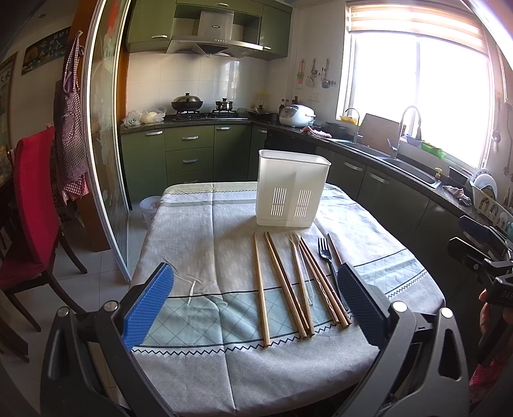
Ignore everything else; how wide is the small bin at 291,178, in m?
I'd put it at 0.138 metres.
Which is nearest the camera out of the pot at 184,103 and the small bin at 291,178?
The small bin, it seems.
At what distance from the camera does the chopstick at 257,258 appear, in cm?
35.0 centimetres or so.
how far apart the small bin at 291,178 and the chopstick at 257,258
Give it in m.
I'd say 0.167 metres.
